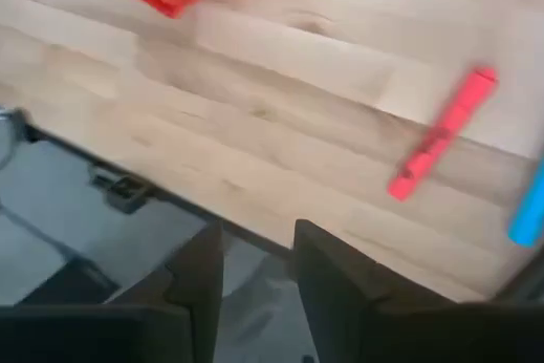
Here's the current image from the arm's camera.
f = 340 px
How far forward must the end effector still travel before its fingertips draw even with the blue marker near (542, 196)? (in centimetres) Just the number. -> 13.6
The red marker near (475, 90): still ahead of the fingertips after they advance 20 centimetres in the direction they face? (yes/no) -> No
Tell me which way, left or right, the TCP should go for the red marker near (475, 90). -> right
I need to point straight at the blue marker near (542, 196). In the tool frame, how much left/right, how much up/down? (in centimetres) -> right 22.5 / down 4.7
